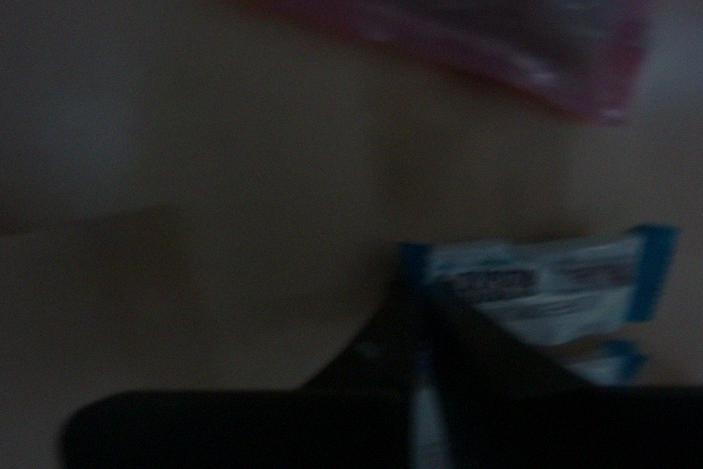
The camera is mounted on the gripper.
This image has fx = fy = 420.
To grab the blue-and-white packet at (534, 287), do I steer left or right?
right
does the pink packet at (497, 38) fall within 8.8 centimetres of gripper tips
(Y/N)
Y
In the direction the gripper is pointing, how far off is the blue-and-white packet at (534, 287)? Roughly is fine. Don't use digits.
one centimetre
